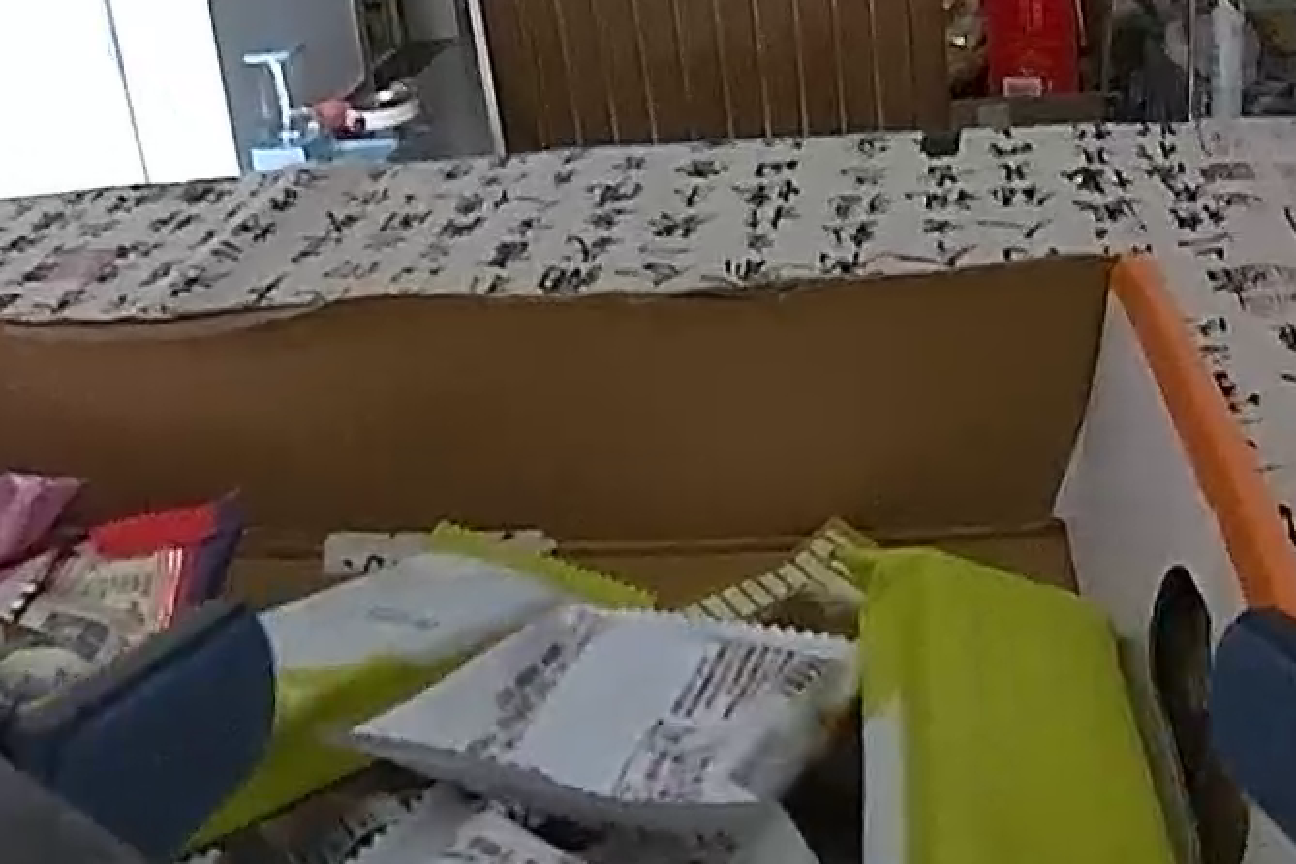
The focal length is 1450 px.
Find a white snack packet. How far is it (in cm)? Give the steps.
Location: (630, 723)
Edges: (417, 692), (823, 745)
Apparent span = √((823 − 417)² + (745 − 692)²) = 409 px
Actual span ≈ 6.0 cm
Distance = focal length × actual span / apparent span = 1450 × 6.0 / 409 = 21.3 cm
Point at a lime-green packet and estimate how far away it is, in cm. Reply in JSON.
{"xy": [1008, 781], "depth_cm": 18.2}
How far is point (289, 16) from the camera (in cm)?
303.6
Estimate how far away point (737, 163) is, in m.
0.589
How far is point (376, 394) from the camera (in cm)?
31.9
